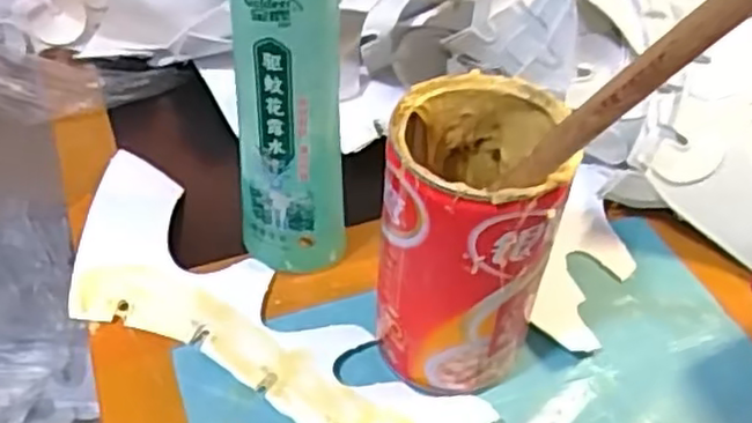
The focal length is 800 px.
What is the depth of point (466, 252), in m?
0.28
